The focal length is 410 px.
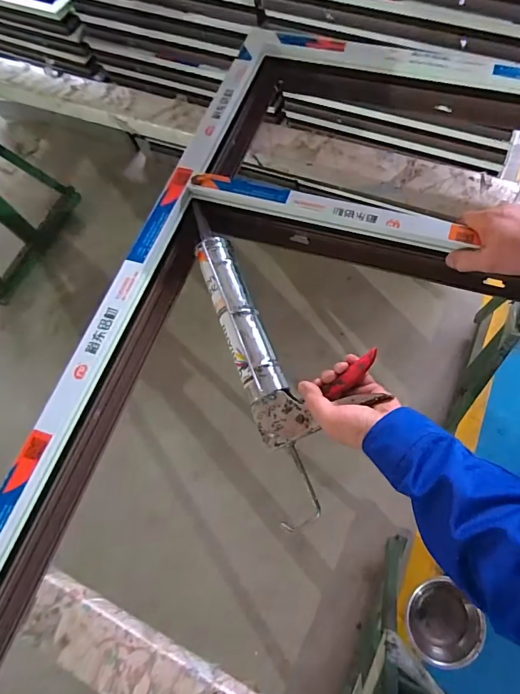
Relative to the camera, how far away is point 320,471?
1.211 m

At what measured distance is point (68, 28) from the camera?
1.504 m

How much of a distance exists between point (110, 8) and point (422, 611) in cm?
195.0

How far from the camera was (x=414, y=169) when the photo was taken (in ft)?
2.040

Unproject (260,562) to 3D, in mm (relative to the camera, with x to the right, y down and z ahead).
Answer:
(14, 632, 1187)

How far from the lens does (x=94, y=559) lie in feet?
3.747

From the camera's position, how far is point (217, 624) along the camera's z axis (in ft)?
3.677

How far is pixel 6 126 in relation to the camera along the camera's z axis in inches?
84.81

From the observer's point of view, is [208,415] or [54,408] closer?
[54,408]

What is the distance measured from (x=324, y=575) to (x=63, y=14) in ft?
6.230

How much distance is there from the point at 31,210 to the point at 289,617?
180.8 centimetres

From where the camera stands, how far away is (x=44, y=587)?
1.659 feet

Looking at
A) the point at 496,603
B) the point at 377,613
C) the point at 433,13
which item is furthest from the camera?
the point at 377,613

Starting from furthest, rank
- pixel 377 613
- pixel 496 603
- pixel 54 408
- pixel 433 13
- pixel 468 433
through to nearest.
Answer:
pixel 468 433 → pixel 377 613 → pixel 433 13 → pixel 54 408 → pixel 496 603

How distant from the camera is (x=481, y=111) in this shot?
0.636 metres

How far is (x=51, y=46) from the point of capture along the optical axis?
1.608 m

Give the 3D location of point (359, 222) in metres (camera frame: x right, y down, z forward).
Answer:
(0.136, -0.160, 0.531)

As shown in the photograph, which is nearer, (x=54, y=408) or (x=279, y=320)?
(x=54, y=408)

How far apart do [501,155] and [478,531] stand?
3.436ft

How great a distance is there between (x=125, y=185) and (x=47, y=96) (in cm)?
107.0

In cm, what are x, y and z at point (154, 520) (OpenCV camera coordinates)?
(-28.1, 49.9, 122.3)

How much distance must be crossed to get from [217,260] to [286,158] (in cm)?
24.5

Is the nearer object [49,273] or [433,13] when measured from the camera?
[433,13]
